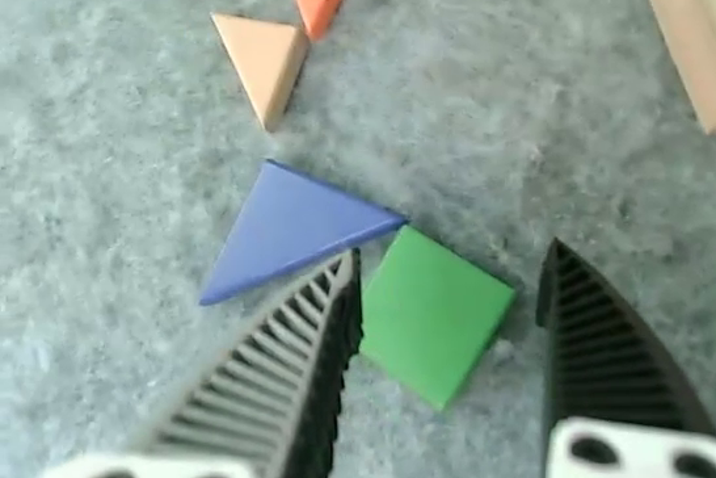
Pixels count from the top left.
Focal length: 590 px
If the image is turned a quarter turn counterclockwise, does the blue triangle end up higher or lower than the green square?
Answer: Lower
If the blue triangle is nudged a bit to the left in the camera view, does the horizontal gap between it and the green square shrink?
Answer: No
